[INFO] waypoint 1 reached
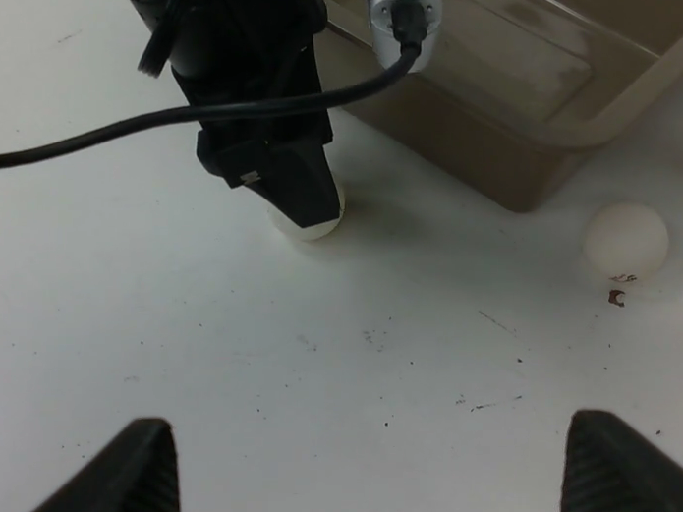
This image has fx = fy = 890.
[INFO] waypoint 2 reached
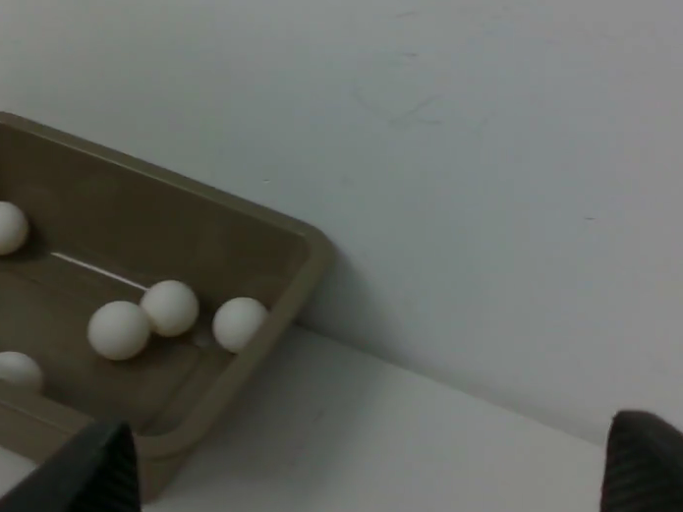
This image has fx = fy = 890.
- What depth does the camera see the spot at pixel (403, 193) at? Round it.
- It's about 0.58 m away.
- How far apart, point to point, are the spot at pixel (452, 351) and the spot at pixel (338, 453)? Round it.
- The distance is about 0.11 m.
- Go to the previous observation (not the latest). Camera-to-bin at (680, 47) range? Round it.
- I'd estimate 0.43 m.
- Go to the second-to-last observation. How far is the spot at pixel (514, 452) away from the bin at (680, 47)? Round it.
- It's about 0.21 m.
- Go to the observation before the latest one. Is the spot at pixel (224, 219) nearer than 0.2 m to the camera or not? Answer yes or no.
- no
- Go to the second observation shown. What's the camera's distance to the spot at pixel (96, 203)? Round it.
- About 0.66 m from the camera.
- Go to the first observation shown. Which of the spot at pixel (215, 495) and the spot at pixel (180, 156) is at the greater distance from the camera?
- The spot at pixel (180, 156) lies farther out.
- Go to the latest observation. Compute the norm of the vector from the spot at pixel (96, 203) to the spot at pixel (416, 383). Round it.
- Around 0.27 m.
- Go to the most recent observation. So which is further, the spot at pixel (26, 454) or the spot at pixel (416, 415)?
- It would be the spot at pixel (416, 415).
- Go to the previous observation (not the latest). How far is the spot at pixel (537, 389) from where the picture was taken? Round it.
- About 0.41 m.
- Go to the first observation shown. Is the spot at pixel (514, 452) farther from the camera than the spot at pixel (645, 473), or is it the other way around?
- The spot at pixel (514, 452), it's more distant.
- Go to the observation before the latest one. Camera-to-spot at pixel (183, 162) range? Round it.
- Estimated at 0.49 m.
